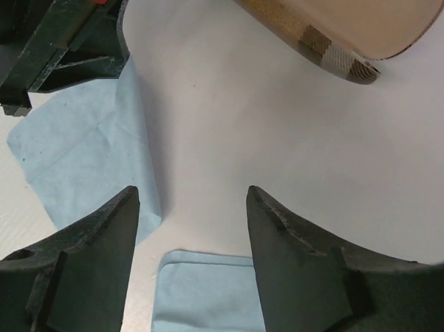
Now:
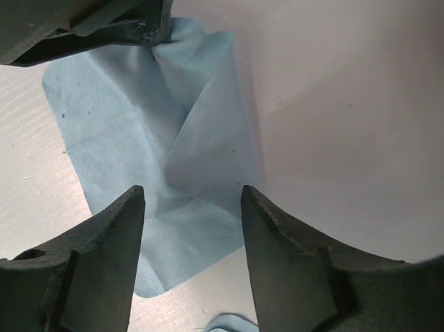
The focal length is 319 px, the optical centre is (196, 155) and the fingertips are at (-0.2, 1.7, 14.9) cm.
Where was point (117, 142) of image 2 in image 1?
[62, 164]
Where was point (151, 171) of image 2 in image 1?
[88, 177]
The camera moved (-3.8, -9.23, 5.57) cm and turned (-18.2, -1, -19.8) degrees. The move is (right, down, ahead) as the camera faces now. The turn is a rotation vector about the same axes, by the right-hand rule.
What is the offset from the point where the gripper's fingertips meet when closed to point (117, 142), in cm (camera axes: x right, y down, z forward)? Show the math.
Same point in image 1: (62, 164)
Lens distortion: small
Corrected for the turn = (62, 164) rotated by (18.2, 1, 19.8) degrees = (83, 13)
Parallax in y = 13 - 142 = -129 px
Pixels from centre = 13 - 155 = -142 px
Depth = (focal length × move down - pixels from centre × move ahead) / parallax = (319 × (-9.23) - (-142) × 5.57) / (-129) = (-2944.37 - (-790.94)) / (-129) = -2153.43 / (-129) = 16.7 cm
Right of the camera = (x - centre x) × depth / focal length = (117 - 196) × 16.7 / 319 = -4.1 cm
Down from the camera = (y - centre y) × depth / focal length = (142 - 155) × 16.7 / 319 = -0.7 cm
Offset = (right, down, depth) - fingertips = (-4.1, -0.7, 16.7) - (-0.2, 1.7, 14.9) = (-3.9, -2.4, 1.8) cm
Between the fingers? no
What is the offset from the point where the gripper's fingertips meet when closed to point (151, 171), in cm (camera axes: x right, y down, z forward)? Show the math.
Same point in image 1: (88, 177)
Lens distortion: small
Corrected for the turn = (88, 177) rotated by (18.2, 1, 19.8) degrees = (106, 37)
Parallax in y = 37 - 171 = -134 px
Pixels from centre = 37 - 155 = -118 px
Depth = (focal length × move down - pixels from centre × move ahead) / parallax = (319 × (-9.23) - (-118) × 5.57) / (-134) = (-2944.37 - (-657.26)) / (-134) = -2287.11 / (-134) = 17.1 cm
Right of the camera = (x - centre x) × depth / focal length = (151 - 196) × 17.1 / 319 = -2.4 cm
Down from the camera = (y - centre y) × depth / focal length = (171 - 155) × 17.1 / 319 = 0.9 cm
Offset = (right, down, depth) - fingertips = (-2.4, 0.9, 17.1) - (-0.2, 1.7, 14.9) = (-2.2, -0.8, 2.2) cm
Between the fingers? no
